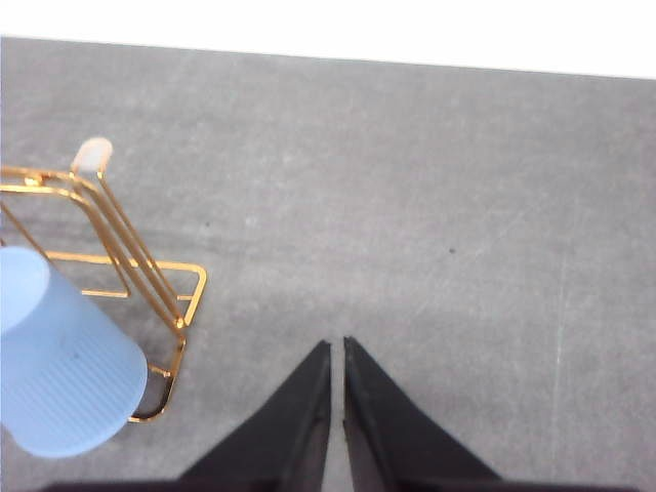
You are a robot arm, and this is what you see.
From the viewpoint of this photo, pixel (175,408) is 13.0 inches away.
The distance from the camera to pixel (334,452) is 12.3 inches.
The distance from the camera to pixel (359,31) is 22.2 inches.
Looking at pixel (504,262) and pixel (321,59), what sits nearer the lens is pixel (504,262).
The estimated distance from pixel (504,262) to pixel (214,41) is 18.1 inches.
The z-distance from the camera to pixel (219,115) is 20.7 inches.
In camera coordinates, pixel (214,41) has a depth of 23.8 inches.
